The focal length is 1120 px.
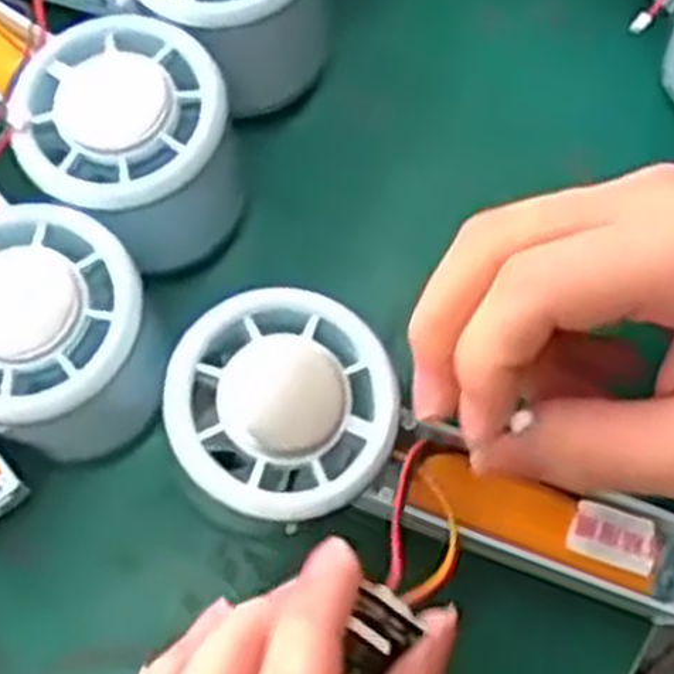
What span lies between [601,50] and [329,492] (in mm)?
190

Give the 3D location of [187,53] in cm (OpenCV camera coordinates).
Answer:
(-4.1, -7.7, 30.1)

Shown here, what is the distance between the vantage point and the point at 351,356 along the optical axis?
287mm

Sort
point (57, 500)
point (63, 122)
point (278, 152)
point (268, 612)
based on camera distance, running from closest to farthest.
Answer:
point (268, 612), point (63, 122), point (57, 500), point (278, 152)

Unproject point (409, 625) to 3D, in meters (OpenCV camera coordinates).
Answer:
(0.017, 0.067, 0.264)

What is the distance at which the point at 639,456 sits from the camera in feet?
0.863

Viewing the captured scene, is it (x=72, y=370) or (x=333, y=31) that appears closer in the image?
(x=72, y=370)

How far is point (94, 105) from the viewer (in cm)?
29.6

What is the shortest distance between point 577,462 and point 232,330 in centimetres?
9.0

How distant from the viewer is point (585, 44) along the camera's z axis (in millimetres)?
374

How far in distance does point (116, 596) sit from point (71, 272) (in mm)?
99

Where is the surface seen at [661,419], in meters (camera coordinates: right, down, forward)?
(0.076, 0.019, 0.262)

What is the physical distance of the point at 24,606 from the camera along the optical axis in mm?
320

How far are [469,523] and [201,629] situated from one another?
7.5cm

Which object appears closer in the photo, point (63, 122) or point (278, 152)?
point (63, 122)

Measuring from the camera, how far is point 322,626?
238 mm

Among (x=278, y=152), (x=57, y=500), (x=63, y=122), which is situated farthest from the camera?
(x=278, y=152)

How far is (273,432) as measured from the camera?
27.5 cm

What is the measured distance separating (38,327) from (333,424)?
7.7cm

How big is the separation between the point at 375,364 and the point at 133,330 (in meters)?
0.062

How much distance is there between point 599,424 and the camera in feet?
0.870

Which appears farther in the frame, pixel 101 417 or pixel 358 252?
pixel 358 252

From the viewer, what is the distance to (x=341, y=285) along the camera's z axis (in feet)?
1.128
